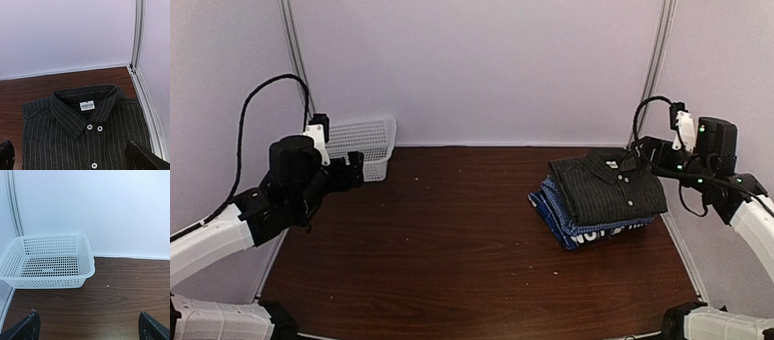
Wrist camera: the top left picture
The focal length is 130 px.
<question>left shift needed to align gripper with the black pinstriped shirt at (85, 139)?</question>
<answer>no</answer>
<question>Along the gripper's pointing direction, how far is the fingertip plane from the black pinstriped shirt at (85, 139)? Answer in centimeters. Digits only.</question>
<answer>11.5</answer>
